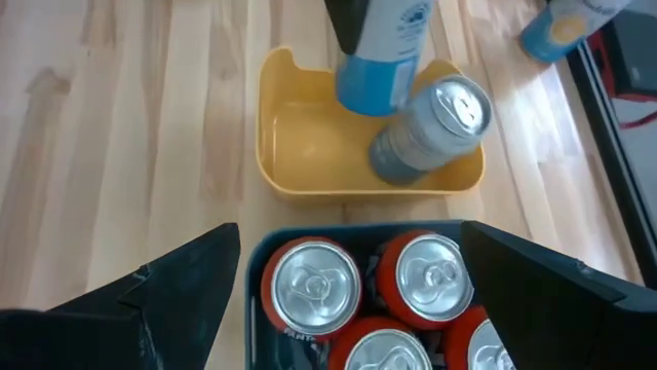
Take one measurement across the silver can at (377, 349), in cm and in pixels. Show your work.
Physical span ≈ 4.2 cm
Edge pixels: (353, 349), (423, 349)
Apparent span = 423 - 353 = 70 px
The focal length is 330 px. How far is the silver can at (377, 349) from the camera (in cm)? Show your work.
Depth = focal length · physical span / apparent span = 330 · 4.2 / 70 = 19.8 cm
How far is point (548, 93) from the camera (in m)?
0.448
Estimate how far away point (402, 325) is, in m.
0.209
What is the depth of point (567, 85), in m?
0.458
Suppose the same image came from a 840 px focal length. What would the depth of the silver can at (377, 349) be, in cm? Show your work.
Depth = focal length · physical span / apparent span = 840 · 4.2 / 70 = 50.4 cm
